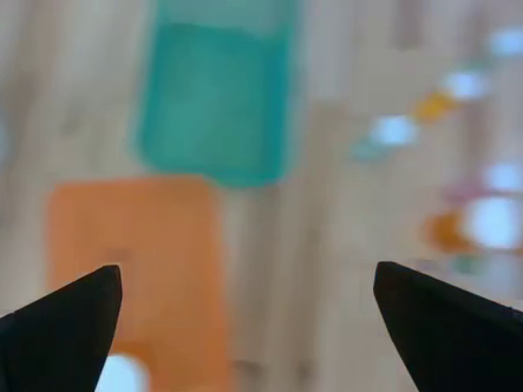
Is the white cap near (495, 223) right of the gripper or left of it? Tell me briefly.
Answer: Right!
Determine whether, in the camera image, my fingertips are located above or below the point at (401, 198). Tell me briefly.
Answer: The fingertips appear below the point at (401, 198) in the camera image.
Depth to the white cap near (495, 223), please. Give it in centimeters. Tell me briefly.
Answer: It's about 32.0 centimeters away.
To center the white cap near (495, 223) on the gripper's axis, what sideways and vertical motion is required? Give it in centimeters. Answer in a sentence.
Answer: Move the gripper 22.9 centimeters to the right and 6.1 centimeters down.
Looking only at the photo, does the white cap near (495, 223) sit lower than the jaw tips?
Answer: No.
